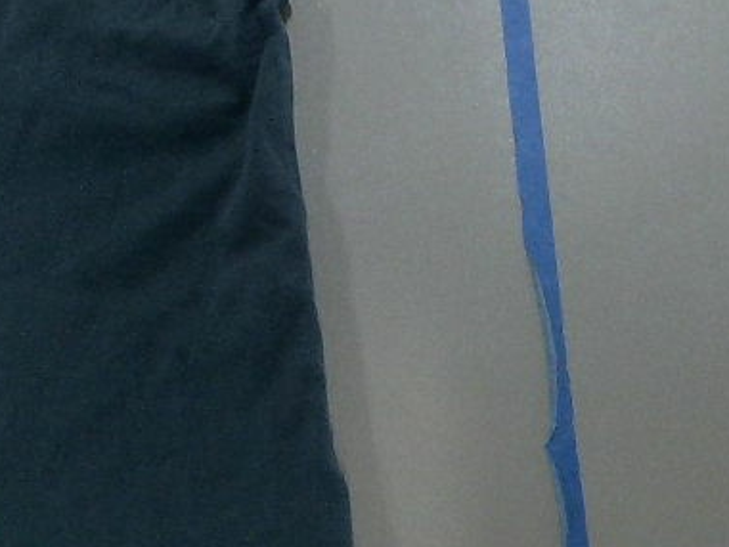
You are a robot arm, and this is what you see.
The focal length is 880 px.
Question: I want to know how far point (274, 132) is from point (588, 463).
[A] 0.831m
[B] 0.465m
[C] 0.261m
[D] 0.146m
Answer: [D] 0.146m

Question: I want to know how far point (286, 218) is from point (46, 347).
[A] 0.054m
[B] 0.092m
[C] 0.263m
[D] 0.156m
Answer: [B] 0.092m

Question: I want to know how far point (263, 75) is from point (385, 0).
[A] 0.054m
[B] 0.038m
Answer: [A] 0.054m

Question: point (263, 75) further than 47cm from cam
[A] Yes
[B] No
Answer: [B] No

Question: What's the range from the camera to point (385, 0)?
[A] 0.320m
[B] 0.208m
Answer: [A] 0.320m

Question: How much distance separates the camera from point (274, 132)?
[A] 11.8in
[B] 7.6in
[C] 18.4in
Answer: [A] 11.8in

